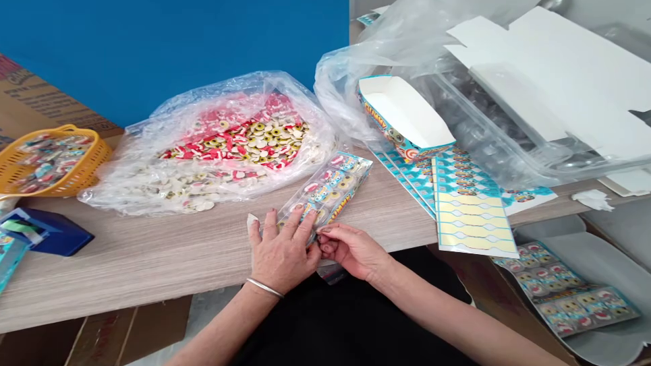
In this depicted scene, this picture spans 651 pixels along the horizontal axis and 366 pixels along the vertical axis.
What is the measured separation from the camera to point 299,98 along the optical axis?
17.92 inches

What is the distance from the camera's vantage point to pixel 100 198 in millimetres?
424

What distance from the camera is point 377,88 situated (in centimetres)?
54.3

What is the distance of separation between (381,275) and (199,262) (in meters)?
0.333

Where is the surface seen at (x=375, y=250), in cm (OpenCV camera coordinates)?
(7.2, 13.1, 29.9)

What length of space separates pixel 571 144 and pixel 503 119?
0.118 meters

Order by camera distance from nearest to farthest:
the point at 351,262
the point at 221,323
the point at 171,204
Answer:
the point at 221,323 < the point at 351,262 < the point at 171,204

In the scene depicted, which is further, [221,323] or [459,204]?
[459,204]

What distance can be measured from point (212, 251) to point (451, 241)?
0.444m

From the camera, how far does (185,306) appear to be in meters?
0.918

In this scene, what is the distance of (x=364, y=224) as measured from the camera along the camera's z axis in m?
0.404

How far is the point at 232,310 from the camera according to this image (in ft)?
0.849

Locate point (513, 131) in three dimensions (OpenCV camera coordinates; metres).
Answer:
(0.348, -0.125, 0.395)

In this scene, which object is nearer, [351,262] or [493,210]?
[351,262]

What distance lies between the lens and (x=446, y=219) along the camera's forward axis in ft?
1.268

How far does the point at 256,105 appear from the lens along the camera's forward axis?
0.490 metres

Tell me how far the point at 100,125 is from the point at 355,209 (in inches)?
29.68

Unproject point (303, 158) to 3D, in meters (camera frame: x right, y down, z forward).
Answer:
(-0.049, -0.069, 0.464)

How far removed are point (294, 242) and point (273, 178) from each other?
19.5 centimetres

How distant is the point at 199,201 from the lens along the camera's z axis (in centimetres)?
45.4

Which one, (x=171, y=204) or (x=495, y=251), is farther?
(x=171, y=204)

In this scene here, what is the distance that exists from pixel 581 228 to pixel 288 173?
78.3cm

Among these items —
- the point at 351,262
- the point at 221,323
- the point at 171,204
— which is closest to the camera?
the point at 221,323
